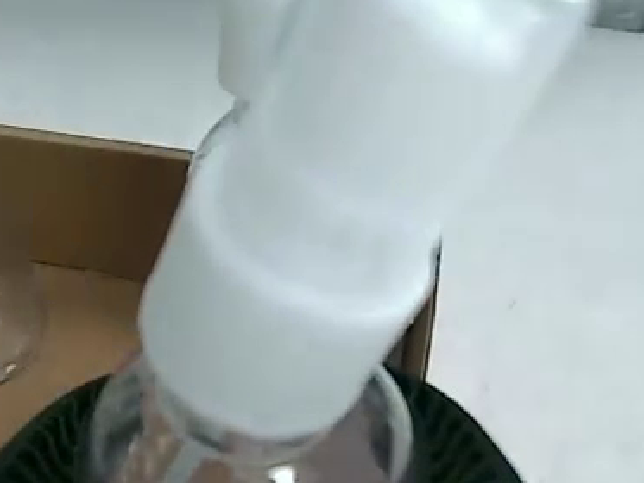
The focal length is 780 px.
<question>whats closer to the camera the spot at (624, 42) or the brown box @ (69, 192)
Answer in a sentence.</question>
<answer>The brown box @ (69, 192) is closest.</answer>
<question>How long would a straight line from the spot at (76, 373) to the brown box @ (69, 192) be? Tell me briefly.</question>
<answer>Just about 2.0 inches.</answer>
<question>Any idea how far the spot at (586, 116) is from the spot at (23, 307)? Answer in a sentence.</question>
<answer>That's roughly 8.4 inches.</answer>
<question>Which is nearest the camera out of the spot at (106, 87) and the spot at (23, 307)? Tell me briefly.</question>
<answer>the spot at (23, 307)</answer>
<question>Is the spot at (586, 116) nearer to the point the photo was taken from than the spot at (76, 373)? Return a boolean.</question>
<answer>False</answer>
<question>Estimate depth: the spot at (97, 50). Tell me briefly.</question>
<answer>Approximately 13.1 inches.</answer>
